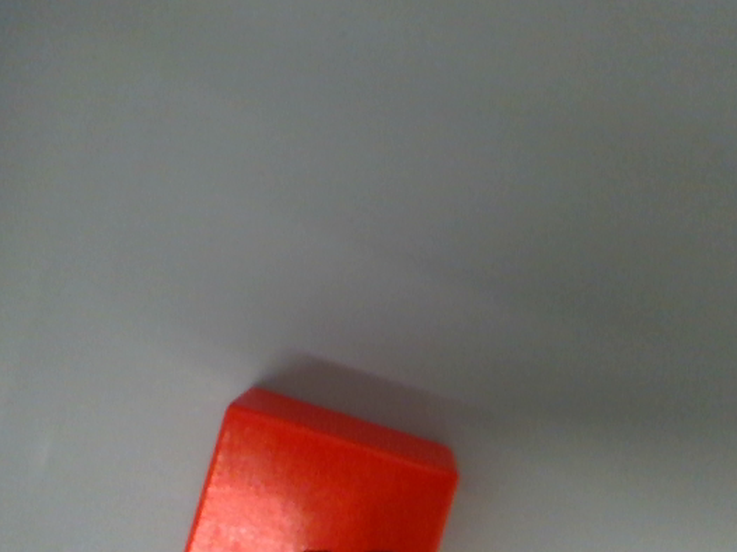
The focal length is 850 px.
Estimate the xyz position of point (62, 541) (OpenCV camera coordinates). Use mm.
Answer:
(-64, 55, 178)

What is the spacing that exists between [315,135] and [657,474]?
0.10 meters

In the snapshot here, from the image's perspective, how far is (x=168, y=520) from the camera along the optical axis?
177mm

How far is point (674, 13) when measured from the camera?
6.65 inches

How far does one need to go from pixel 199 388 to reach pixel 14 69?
0.247ft

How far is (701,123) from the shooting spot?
16.9 centimetres

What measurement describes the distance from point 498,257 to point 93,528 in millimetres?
101

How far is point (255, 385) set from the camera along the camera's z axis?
175 millimetres

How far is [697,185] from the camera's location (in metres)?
0.17

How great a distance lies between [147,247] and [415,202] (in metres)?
0.06

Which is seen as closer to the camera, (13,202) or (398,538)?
(398,538)

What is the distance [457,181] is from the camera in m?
0.17

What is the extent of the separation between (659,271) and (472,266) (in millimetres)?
36

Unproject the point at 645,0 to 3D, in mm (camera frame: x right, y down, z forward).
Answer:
(53, -53, 169)

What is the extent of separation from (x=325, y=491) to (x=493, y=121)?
0.258 ft

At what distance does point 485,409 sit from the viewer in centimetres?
17.3

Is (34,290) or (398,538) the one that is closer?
(398,538)

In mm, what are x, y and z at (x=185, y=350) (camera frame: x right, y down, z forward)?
(-38, 15, 176)

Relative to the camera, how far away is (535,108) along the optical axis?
0.560 feet

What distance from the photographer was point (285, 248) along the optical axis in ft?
0.57

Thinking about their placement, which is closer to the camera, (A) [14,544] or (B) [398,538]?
(B) [398,538]
